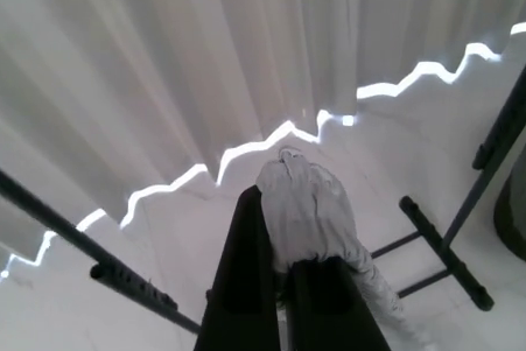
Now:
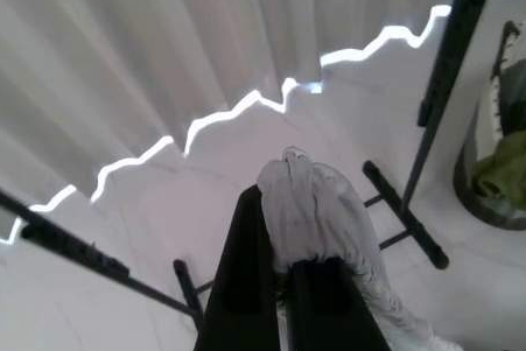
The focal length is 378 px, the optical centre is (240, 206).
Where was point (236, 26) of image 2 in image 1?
[278, 59]
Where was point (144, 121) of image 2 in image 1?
[178, 148]
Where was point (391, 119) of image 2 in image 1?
[427, 154]
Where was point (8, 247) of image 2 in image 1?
[35, 269]
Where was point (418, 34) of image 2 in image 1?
[452, 70]
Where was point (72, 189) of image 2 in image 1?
[102, 213]
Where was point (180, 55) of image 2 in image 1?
[221, 86]
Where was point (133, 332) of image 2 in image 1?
out of view
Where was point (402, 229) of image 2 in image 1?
[443, 267]
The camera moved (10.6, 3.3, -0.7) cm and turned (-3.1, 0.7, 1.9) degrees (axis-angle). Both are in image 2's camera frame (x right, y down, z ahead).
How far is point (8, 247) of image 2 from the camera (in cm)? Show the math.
Same point in image 1: (35, 269)
Lens distortion: small
Corrected for the turn = (35, 269) rotated by (3.1, -0.7, -1.9) degrees = (33, 255)
Shift in x = 33 - 8 = 25 px
Pixels from centre = 33 - 240 = -207 px
Depth = (focal length · move right - pixels from centre · move ahead) / shift = (378 · 10.6 - (-207) · (-0.7)) / 25 = (4006.8 - 144.9) / 25 = 3861.9 / 25 = 154.5 cm
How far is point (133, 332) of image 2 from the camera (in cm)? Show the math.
Same point in image 1: out of view, so can't triangulate
Depth by eye ≈ 123.9 cm
